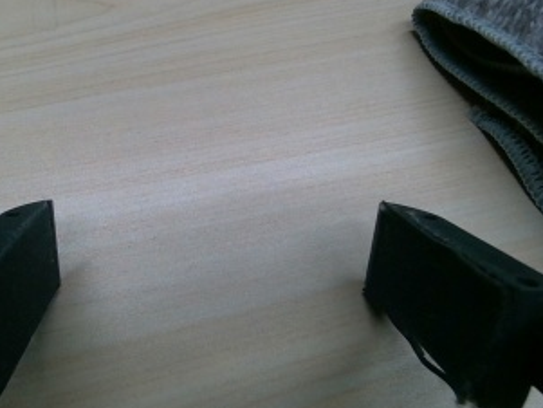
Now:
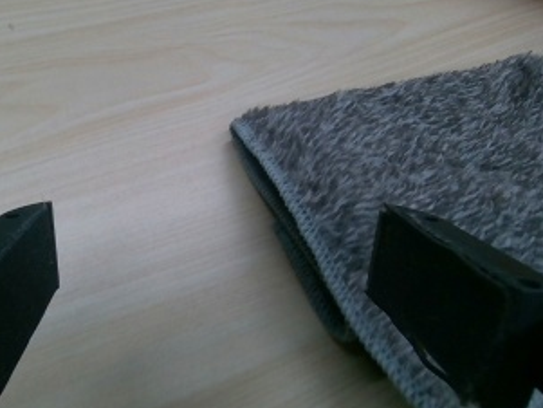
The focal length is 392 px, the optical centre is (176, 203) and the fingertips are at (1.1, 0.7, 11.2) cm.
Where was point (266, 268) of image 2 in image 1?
[464, 156]
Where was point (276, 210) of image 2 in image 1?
[483, 92]
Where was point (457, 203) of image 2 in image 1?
out of view
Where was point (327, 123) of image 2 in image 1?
out of view
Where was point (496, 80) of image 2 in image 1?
out of view
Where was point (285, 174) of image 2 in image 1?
[516, 37]
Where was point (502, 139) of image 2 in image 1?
out of view
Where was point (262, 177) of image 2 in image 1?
[463, 57]
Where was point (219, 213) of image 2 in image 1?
[402, 99]
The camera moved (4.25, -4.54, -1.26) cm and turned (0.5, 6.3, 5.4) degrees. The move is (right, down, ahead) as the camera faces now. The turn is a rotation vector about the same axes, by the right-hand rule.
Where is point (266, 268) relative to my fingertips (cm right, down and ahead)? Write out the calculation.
In image 1: (464, 156)
Lens distortion: small
With the camera's turn undone = (464, 156) rotated by (-0.5, -6.3, -5.4) degrees = (397, 140)
Shift in x = 397 - 266 = 131 px
Pixels from centre = 397 - 176 = 221 px
Depth = (focal length · move right - pixels from centre · move ahead) / shift = (392 · 4.25 - 221 · (-1.26)) / 131 = (1666 - (-278.46)) / 131 = 1944.46 / 131 = 14.8 cm
Right of the camera = (x - centre x) · depth / focal length = (266 - 176) · 14.8 / 392 = 3.4 cm
Down from the camera = (y - centre y) · depth / focal length = (268 - 203) · 14.8 / 392 = 2.5 cm
Offset = (right, down, depth) - fingertips = (3.4, 2.5, 14.8) - (1.1, 0.7, 11.2) = (2.3, 1.8, 3.6) cm
Between the fingers? no
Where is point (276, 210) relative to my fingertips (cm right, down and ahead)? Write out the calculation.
In image 1: (483, 92)
Lens distortion: small
With the camera's turn undone = (483, 92) rotated by (-0.5, -6.3, -5.4) degrees = (408, 79)
Shift in x = 408 - 276 = 132 px
Pixels from centre = 408 - 176 = 232 px
Depth = (focal length · move right - pixels from centre · move ahead) / shift = (392 · 4.25 - 232 · (-1.26)) / 132 = (1666 - (-292.32)) / 132 = 1958.32 / 132 = 14.8 cm
Right of the camera = (x - centre x) · depth / focal length = (276 - 176) · 14.8 / 392 = 3.8 cm
Down from the camera = (y - centre y) · depth / focal length = (210 - 203) · 14.8 / 392 = 0.3 cm
Offset = (right, down, depth) - fingertips = (3.8, 0.3, 14.8) - (1.1, 0.7, 11.2) = (2.7, -0.4, 3.6) cm
Between the fingers? no
